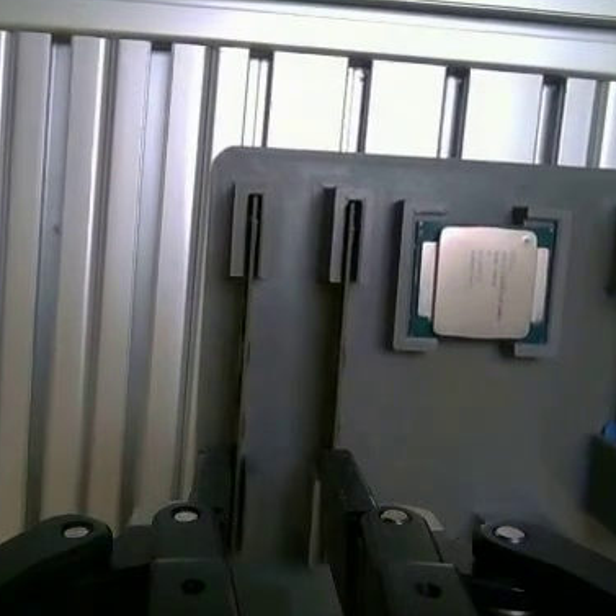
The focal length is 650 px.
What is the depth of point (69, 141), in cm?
25.9
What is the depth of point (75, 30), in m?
0.256
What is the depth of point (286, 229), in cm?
25.3
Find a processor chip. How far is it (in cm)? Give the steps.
Position in the image: (487, 293)
Endpoints: (485, 337), (489, 227)
Apparent span = √((489 - 485)² + (337 - 227)²) = 110 px
Real span ≈ 4.1 cm
Depth = focal length × real span / apparent span = 650 × 4.1 / 110 = 24.2 cm
